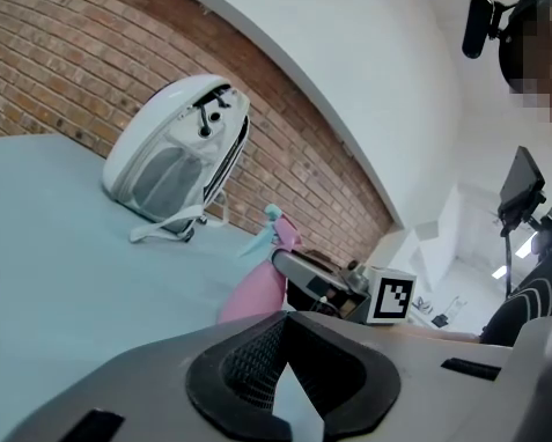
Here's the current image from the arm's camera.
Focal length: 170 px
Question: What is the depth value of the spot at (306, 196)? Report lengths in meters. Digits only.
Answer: 0.936

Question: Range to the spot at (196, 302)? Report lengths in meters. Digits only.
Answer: 0.263

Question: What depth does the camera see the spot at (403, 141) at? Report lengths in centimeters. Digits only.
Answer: 90.9

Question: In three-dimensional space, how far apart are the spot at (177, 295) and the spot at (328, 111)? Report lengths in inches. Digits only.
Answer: 33.5

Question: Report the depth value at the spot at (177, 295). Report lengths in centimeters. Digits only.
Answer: 25.0

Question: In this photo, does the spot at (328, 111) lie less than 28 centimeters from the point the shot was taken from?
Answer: no

